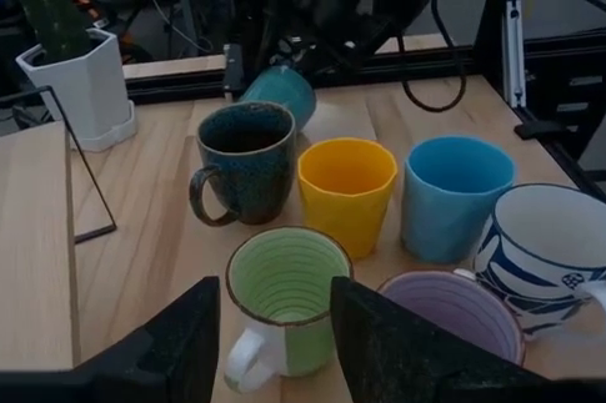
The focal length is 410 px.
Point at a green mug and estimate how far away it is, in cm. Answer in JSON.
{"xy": [285, 263], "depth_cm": 31.4}
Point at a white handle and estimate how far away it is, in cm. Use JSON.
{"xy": [246, 367], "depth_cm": 25.9}
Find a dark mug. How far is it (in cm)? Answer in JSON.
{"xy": [246, 132], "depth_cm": 44.0}
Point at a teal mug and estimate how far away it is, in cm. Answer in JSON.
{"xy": [280, 86], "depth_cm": 49.6}
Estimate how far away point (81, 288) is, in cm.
42.5
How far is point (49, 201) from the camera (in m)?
0.297
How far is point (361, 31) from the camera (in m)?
0.475
